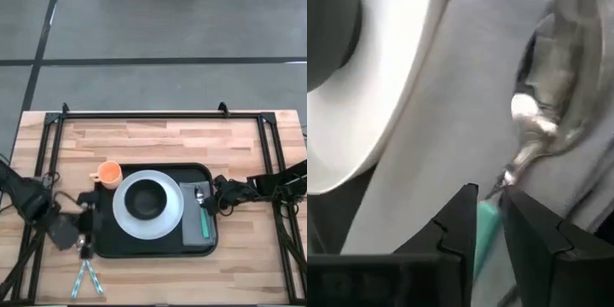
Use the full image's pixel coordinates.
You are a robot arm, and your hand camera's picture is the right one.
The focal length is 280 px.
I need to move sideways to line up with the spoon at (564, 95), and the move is 0.023 m to the right.
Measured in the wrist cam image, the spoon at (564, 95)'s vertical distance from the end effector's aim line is 0.040 m up.
